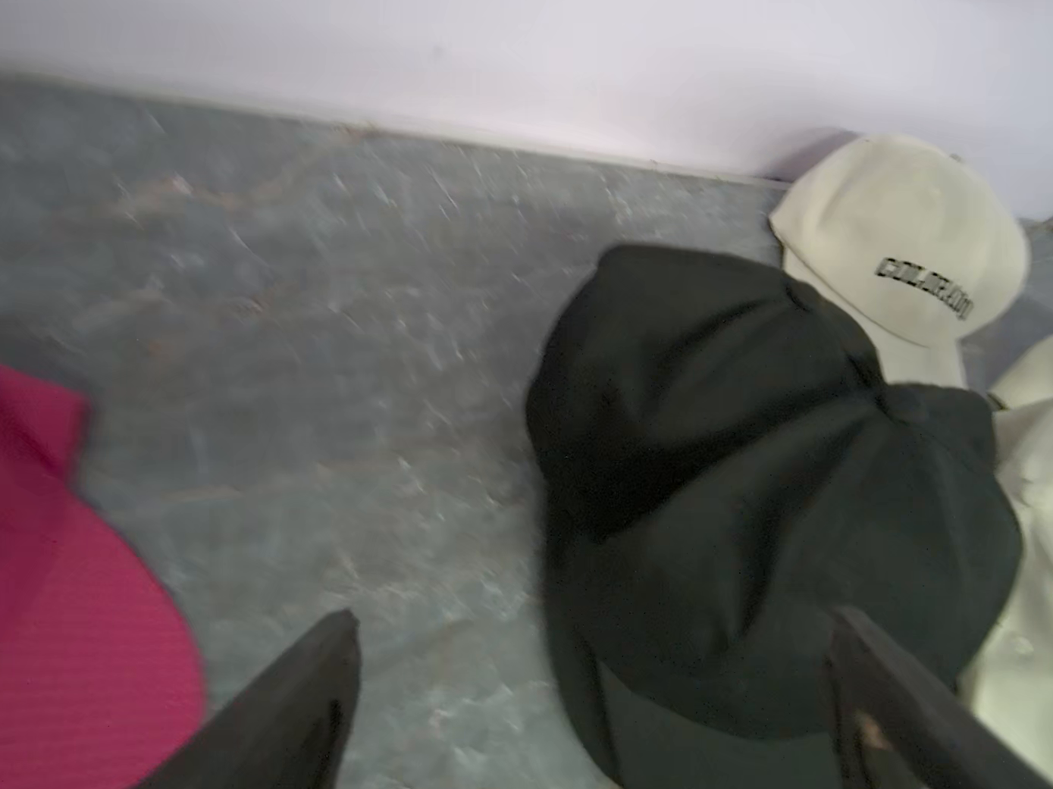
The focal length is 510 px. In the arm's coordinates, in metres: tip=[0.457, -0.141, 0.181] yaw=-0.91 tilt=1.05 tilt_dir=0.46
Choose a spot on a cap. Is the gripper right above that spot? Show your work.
Cap: at (899, 232)
Going straight down, the gripper lands at: (456, 665)
Offset right in the picture ≈ 0.281 m
Offset up in the picture ≈ 0.258 m
Picture right, in the arm's axes = (cos(yaw), sin(yaw)) = (cos(-0.91), sin(-0.91)) = (0.614, -0.790)
Picture up, in the arm's axes = (-sin(yaw), cos(yaw)) = (0.790, 0.614)
Move = offset right · picture right + offset up · picture up = 0.281 · (0.614, -0.790) + 0.258 · (0.790, 0.614) = (0.376, -0.064) m
Target = tip + move = (0.457, -0.141) + (0.376, -0.064) = (0.833, -0.205) m
Distance to move = √(0.376² + (-0.064)²) = 0.381 m
Lined up (within 0.02 m)? 0.381 ≥ 0.02, so no
